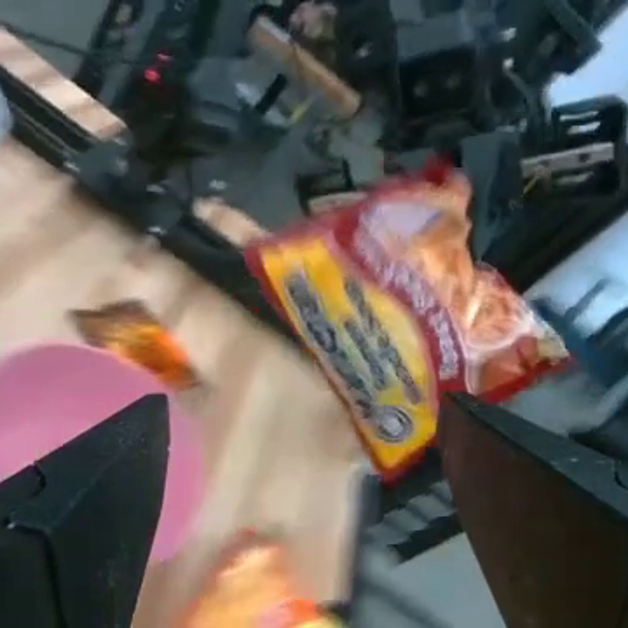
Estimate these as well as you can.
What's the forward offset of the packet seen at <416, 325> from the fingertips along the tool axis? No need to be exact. Around 5 inches
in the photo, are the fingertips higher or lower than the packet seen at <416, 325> Lower
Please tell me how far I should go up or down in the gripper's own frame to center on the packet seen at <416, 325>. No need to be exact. 1 inch down
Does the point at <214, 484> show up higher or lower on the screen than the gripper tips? Lower
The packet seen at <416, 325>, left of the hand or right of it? Right
